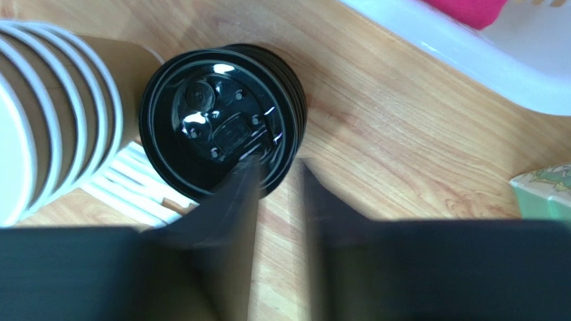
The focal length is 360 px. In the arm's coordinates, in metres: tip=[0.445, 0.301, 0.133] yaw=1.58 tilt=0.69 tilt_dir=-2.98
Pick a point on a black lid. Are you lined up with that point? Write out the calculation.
Black lid: at (225, 103)
Going straight down, the gripper lands at: (289, 138)
Offset right in the image ≈ -0.039 m
Offset up in the image ≈ 0.017 m
Image right, in the arm's axes = (cos(yaw), sin(yaw)) = (cos(1.58), sin(1.58)) = (-0.009, 1.000)
Image up, in the arm's axes = (-sin(yaw), cos(yaw)) = (-1.000, -0.009)
Move = offset right × image right + offset up × image up = -0.039 × (-0.009, 1.000) + 0.017 × (-1.000, -0.009) = (-0.017, -0.039) m
Target = tip + move = (0.445, 0.301) + (-0.017, -0.039) = (0.428, 0.262) m
Length of the move = √((-0.017)² + (-0.039)²) = 0.043 m
Lined up (within 0.02 m)? 0.043 ≥ 0.02, so no
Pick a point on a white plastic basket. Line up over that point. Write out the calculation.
White plastic basket: at (552, 56)
Going straight down, the gripper lands at: (289, 138)
Offset right in the image ≈ 0.112 m
Offset up in the image ≈ 0.043 m
Image right, in the arm's axes = (cos(yaw), sin(yaw)) = (cos(1.58), sin(1.58)) = (-0.009, 1.000)
Image up, in the arm's axes = (-sin(yaw), cos(yaw)) = (-1.000, -0.009)
Move = offset right × image right + offset up × image up = 0.112 × (-0.009, 1.000) + 0.043 × (-1.000, -0.009) = (-0.044, 0.112) m
Target = tip + move = (0.445, 0.301) + (-0.044, 0.112) = (0.401, 0.413) m
Length of the move = √((-0.044)² + 0.112²) = 0.120 m
Lined up to begin with (within 0.02 m)? 0.120 ≥ 0.02, so no
